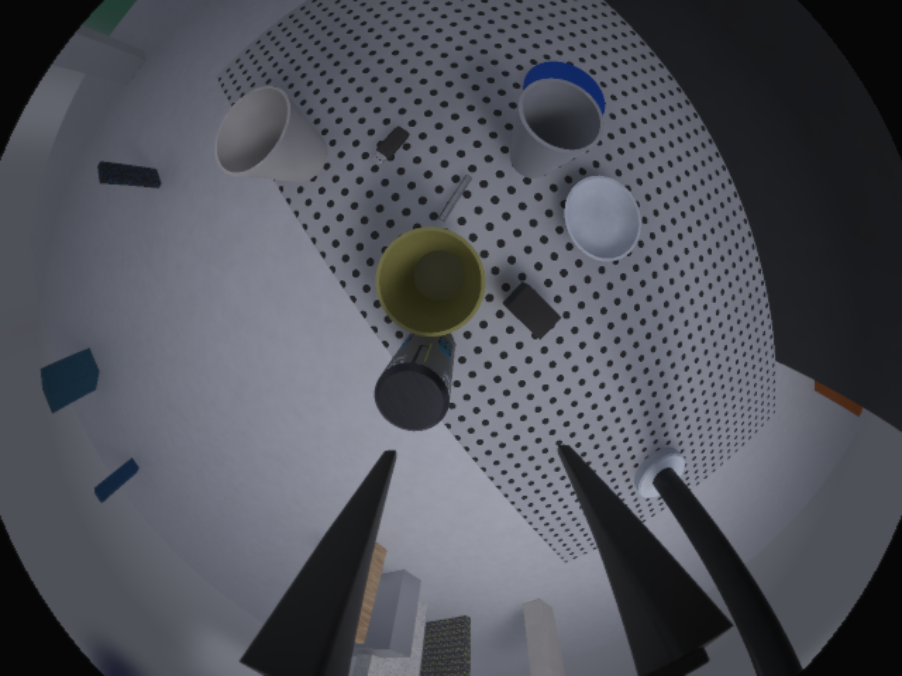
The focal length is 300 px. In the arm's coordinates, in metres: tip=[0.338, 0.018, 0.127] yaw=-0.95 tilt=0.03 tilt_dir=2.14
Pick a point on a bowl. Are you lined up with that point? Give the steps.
Bowl: pixel (602, 218)
Where the gripper would land: (471, 346)
Offset right in the picture ≈ 0.144 m
Offset up in the picture ≈ 0.142 m
Picture right, in the arm's axes = (cos(yaw), sin(yaw)) = (cos(-0.95), sin(-0.95)) = (0.582, -0.813)
Picture up, in the arm's axes = (-sin(yaw), cos(yaw)) = (0.813, 0.582)
Move = offset right × picture right + offset up × picture up = 0.144 × (0.582, -0.813) + 0.142 × (0.813, 0.582) = (0.199, -0.034) m
Target = tip + move = (0.338, 0.018) + (0.199, -0.034) = (0.537, -0.016) m
Length of the move = √(0.199² + (-0.034)²) = 0.202 m
Lined up (within 0.02 m)? 0.202 ≥ 0.02, so no
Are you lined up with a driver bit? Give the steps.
Driver bit: pixel (455, 197)
Where the gripper would land: (471, 346)
Offset right in the picture ≈ -0.014 m
Offset up in the picture ≈ 0.158 m
Picture right, in the arm's axes = (cos(yaw), sin(yaw)) = (cos(-0.95), sin(-0.95)) = (0.582, -0.813)
Picture up, in the arm's axes = (-sin(yaw), cos(yaw)) = (0.813, 0.582)
Move = offset right × picture right + offset up × picture up = -0.014 × (0.582, -0.813) + 0.158 × (0.813, 0.582) = (0.120, 0.103) m
Target = tip + move = (0.338, 0.018) + (0.120, 0.103) = (0.458, 0.121) m
Length of the move = √(0.120² + 0.103²) = 0.158 m
Lined up (within 0.02 m)? 0.158 ≥ 0.02, so no
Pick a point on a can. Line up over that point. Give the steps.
Can: pixel (417, 383)
Where the gripper would land: (471, 346)
Offset right in the picture ≈ -0.038 m
Offset up in the picture ≈ 0.015 m, ignoring height (the point only appears below the landing spot because of the viewpoint)
Picture right, in the arm's axes = (cos(yaw), sin(yaw)) = (cos(-0.95), sin(-0.95)) = (0.582, -0.813)
Picture up, in the arm's axes = (-sin(yaw), cos(yaw)) = (0.813, 0.582)
Move = offset right × picture right + offset up × picture up = -0.038 × (0.582, -0.813) + 0.015 × (0.813, 0.582) = (-0.010, 0.040) m
Target = tip + move = (0.338, 0.018) + (-0.010, 0.040) = (0.328, 0.058) m
Length of the move = √((-0.010)² + 0.040²) = 0.041 m
Lined up already (within 0.02 m)? 0.041 ≥ 0.02, so no
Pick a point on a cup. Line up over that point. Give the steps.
Cup: pixel (430, 282)
Where the gripper would land: (471, 346)
Offset right in the picture ≈ -0.042 m
Offset up in the picture ≈ 0.070 m
Picture right, in the arm's axes = (cos(yaw), sin(yaw)) = (cos(-0.95), sin(-0.95)) = (0.582, -0.813)
Picture up, in the arm's axes = (-sin(yaw), cos(yaw)) = (0.813, 0.582)
Move = offset right × picture right + offset up × picture up = -0.042 × (0.582, -0.813) + 0.070 × (0.813, 0.582) = (0.032, 0.075) m
Target = tip + move = (0.338, 0.018) + (0.032, 0.075) = (0.370, 0.093) m
Length of the move = √(0.032² + 0.075²) = 0.082 m
Lined up already (within 0.02 m)? 0.082 ≥ 0.02, so no
